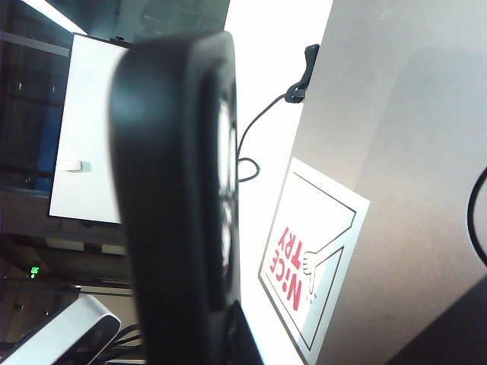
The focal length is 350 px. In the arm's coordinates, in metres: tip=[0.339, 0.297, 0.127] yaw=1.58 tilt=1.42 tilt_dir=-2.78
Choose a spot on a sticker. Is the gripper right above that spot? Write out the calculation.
Sticker: pixel (320, 214)
Where the gripper would land: (417, 343)
Gap right in the image ≈ -0.042 m
Gap up in the image ≈ 0.073 m
Image right, in the arm's axes = (cos(yaw), sin(yaw)) = (cos(1.58), sin(1.58)) = (-0.009, 1.000)
Image up, in the arm's axes = (-sin(yaw), cos(yaw)) = (-1.000, -0.009)
Move = gap right × image right + gap up × image up = -0.042 × (-0.009, 1.000) + 0.073 × (-1.000, -0.009) = (-0.073, -0.043) m
New position = tip + move = (0.339, 0.297) + (-0.073, -0.043) = (0.266, 0.254) m
Distance to move = √((-0.073)² + (-0.043)²) = 0.085 m
Lined up (within 0.02 m)? 0.085 ≥ 0.02, so no
